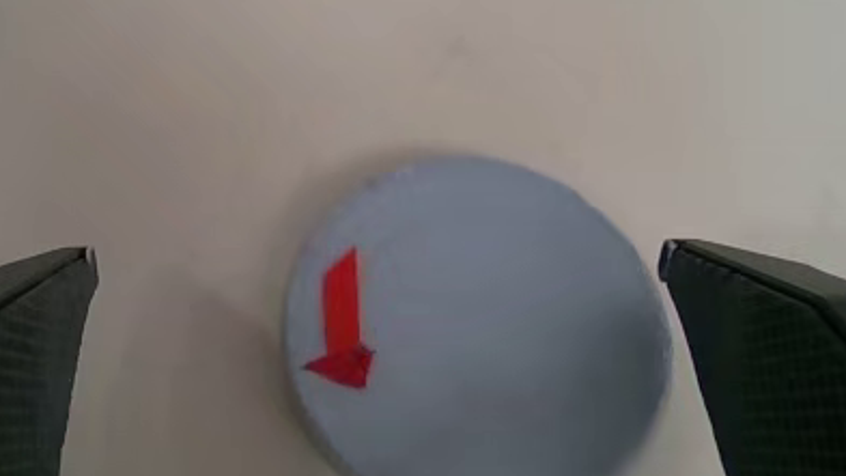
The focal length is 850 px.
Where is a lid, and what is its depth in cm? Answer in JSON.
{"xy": [481, 339], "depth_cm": 11.0}
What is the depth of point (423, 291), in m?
0.11
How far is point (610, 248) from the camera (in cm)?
11.8
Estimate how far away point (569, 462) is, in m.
0.10
